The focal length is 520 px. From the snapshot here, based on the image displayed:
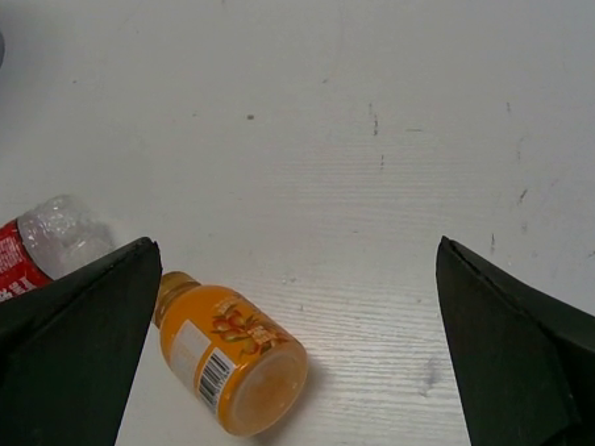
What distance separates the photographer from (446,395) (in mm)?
318

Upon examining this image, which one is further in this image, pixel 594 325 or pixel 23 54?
pixel 23 54

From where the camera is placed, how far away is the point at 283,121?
0.440 metres

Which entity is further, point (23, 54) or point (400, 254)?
point (23, 54)

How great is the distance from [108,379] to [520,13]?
1.477 feet

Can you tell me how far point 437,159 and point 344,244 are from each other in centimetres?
9.8

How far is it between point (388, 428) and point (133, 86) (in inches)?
15.15

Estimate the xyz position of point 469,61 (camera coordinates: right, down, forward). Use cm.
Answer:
(14.5, -13.7, 42.3)

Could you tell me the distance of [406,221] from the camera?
0.374 metres

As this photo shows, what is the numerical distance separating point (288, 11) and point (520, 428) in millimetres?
479

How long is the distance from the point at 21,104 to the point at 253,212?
0.298 meters

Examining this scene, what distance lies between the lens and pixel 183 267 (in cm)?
40.2

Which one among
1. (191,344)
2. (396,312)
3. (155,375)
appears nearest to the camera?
(191,344)

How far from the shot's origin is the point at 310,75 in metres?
0.456

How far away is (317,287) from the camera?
0.369 metres

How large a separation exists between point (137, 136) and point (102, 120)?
0.049 metres

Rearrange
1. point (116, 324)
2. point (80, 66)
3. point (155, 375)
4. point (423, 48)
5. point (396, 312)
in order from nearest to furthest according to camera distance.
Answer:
point (116, 324) → point (396, 312) → point (155, 375) → point (423, 48) → point (80, 66)

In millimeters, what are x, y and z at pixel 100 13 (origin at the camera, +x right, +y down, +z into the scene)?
(-218, -232, 566)

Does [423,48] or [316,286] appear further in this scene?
[423,48]

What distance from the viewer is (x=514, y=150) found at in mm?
378

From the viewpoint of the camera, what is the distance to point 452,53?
0.431 m

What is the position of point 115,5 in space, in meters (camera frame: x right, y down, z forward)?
(-0.203, -0.241, 0.566)

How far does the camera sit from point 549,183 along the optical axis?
14.18 inches
